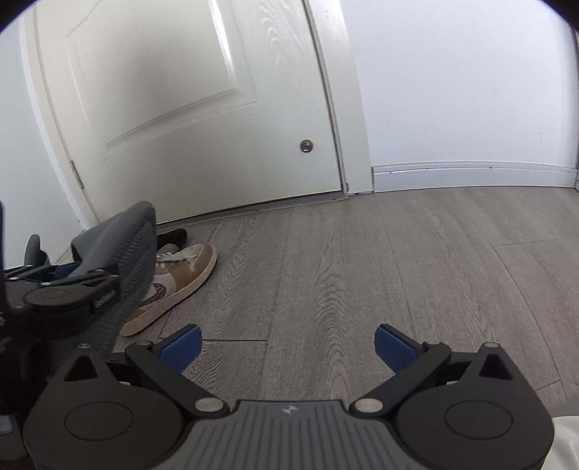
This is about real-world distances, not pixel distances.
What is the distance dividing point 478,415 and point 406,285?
34.2 centimetres

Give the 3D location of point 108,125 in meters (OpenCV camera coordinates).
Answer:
(-0.478, -0.361, 0.524)

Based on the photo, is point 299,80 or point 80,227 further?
point 80,227

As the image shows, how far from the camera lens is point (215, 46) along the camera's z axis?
0.409 meters

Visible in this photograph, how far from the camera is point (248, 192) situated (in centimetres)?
63.3

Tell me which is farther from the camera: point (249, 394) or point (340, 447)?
point (249, 394)

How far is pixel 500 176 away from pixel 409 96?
311mm

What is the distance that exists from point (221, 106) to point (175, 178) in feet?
0.732

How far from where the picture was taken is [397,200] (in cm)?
54.4

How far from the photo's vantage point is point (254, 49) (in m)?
0.415

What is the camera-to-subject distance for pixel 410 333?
0.301 metres

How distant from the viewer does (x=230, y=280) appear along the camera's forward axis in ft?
1.513

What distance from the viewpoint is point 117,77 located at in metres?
0.439

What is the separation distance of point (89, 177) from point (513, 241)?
42.12 inches

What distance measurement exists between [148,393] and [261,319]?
0.326 m

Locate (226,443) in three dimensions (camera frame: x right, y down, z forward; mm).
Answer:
(-12, 36, 43)

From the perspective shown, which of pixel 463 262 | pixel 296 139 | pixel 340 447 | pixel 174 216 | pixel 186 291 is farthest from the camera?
pixel 174 216

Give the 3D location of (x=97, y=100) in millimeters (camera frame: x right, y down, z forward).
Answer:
(-506, -426, 474)

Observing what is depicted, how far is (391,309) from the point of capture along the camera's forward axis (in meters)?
0.337

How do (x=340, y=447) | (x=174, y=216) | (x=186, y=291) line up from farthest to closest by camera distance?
(x=174, y=216) > (x=186, y=291) > (x=340, y=447)

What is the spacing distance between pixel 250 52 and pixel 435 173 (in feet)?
1.586

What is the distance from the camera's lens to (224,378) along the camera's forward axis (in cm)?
31.1

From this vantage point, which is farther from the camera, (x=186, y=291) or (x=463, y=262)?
(x=186, y=291)
